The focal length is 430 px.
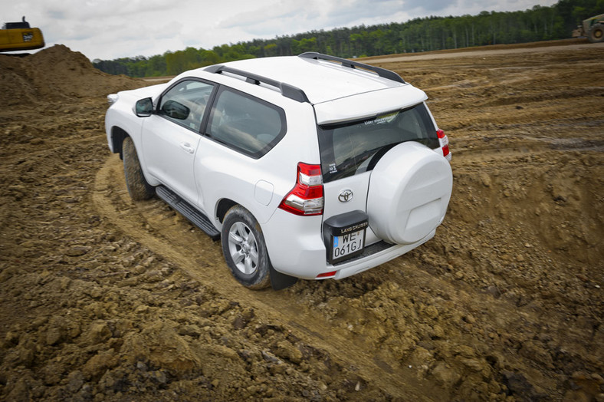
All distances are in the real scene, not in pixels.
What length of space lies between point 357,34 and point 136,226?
32844 millimetres

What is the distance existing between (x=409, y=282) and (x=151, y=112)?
3.43 meters

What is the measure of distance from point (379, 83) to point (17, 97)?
10.7 meters

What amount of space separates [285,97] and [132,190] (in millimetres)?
3152

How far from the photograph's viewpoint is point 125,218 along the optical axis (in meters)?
5.47

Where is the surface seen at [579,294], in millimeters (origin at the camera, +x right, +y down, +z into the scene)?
(2841, 960, 4363)

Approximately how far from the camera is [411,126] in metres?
3.84

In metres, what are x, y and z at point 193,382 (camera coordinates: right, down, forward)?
(-0.77, 1.28, 3.02)

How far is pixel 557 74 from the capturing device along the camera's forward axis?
11.4m

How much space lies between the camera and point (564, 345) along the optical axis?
3678 mm

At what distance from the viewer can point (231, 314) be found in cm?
384

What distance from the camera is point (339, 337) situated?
366cm

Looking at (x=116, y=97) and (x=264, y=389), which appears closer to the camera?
(x=264, y=389)

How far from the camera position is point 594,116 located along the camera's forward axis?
816 cm

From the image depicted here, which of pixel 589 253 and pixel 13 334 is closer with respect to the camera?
pixel 13 334

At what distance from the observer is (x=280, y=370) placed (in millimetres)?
3250

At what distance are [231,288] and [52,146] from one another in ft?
19.2

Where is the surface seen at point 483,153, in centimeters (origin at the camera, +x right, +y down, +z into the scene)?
(291, -76, 685)

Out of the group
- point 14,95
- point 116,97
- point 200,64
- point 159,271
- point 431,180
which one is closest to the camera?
point 431,180

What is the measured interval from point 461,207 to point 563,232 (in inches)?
48.1

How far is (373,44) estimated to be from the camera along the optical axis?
3381 centimetres

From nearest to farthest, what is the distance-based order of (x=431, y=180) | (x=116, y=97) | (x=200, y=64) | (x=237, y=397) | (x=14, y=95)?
(x=237, y=397)
(x=431, y=180)
(x=116, y=97)
(x=14, y=95)
(x=200, y=64)

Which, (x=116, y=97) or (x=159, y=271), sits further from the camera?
(x=116, y=97)
